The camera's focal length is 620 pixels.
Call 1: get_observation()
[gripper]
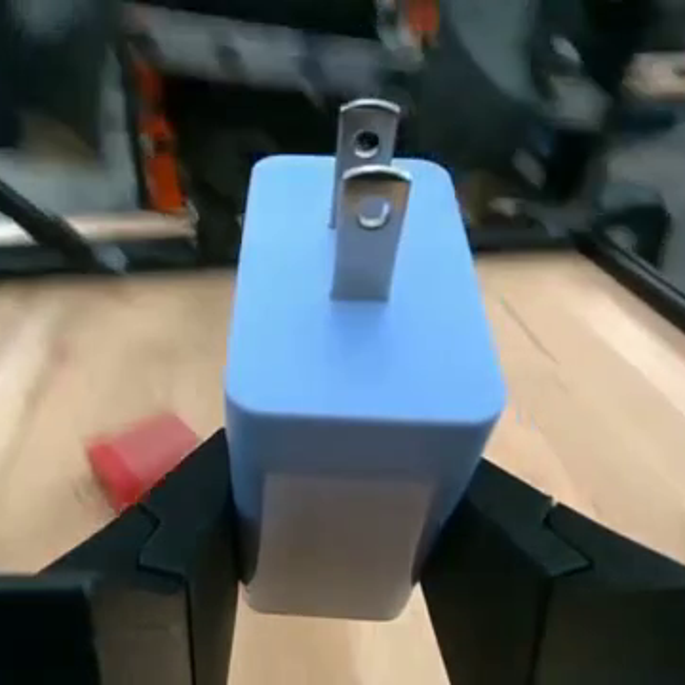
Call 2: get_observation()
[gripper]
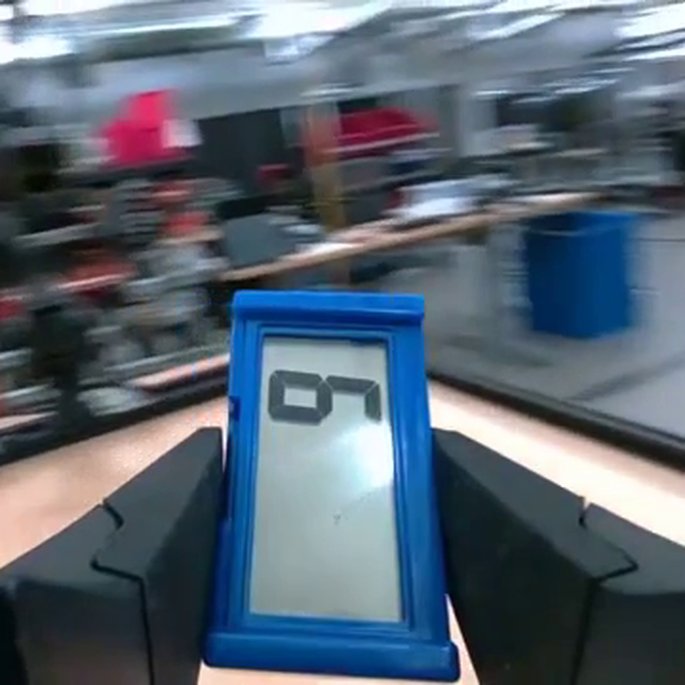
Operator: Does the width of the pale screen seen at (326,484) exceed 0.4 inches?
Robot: Yes
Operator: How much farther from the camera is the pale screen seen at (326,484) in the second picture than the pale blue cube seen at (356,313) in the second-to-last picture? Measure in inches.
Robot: 1.2
